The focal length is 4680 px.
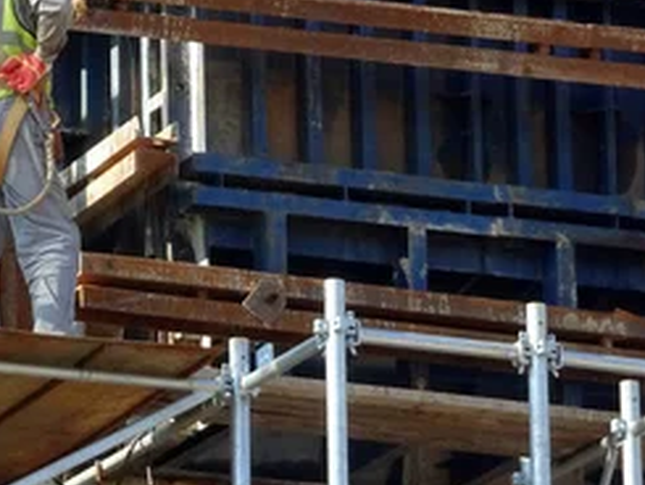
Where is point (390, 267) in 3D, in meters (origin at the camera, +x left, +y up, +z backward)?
(-0.39, -0.14, -26.90)

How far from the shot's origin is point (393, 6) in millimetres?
26337

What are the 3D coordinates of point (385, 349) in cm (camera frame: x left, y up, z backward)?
(-34, -58, -2540)

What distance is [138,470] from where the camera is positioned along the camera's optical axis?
2569 centimetres

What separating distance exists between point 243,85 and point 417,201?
121cm

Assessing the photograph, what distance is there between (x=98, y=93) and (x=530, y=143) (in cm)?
260

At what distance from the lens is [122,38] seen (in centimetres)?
2744

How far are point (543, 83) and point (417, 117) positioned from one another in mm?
874

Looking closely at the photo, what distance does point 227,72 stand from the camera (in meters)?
26.8

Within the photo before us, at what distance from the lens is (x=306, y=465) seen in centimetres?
2634

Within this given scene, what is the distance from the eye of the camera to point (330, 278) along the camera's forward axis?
26149mm

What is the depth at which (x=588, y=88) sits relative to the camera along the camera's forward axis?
27.9 metres

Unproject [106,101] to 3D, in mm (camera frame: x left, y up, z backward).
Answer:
(1280, 835, -27749)

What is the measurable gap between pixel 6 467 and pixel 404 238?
128 inches

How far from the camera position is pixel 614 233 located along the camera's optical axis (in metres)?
27.4

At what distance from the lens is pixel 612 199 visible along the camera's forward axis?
27395mm

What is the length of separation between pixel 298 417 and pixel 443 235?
2779mm

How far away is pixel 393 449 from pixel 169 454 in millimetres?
1328
